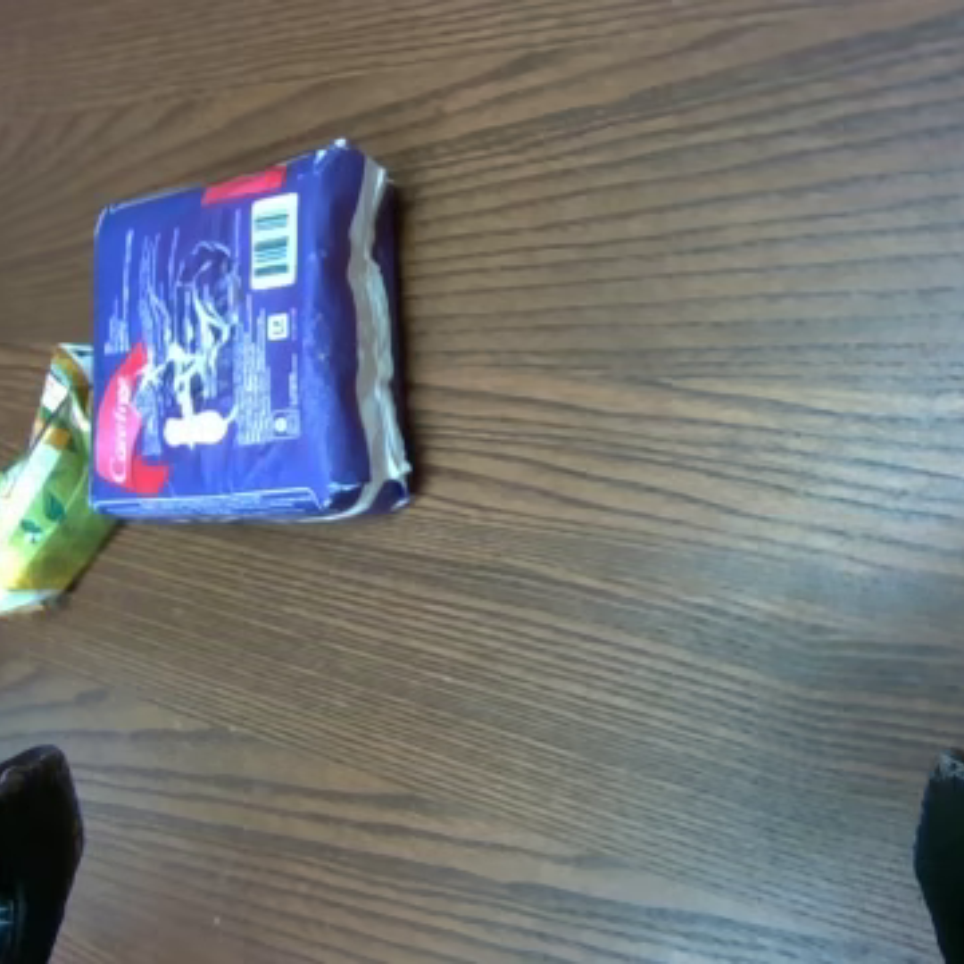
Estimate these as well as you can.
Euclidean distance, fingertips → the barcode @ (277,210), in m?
0.256 metres
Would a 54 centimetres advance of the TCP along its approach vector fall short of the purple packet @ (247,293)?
No
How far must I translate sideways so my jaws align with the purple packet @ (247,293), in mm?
Left 88 millimetres
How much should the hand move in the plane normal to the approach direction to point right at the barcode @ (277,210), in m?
Left 0.077 metres; up 0.031 metres
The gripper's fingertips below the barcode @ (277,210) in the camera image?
Yes
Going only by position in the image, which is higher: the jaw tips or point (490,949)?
The jaw tips
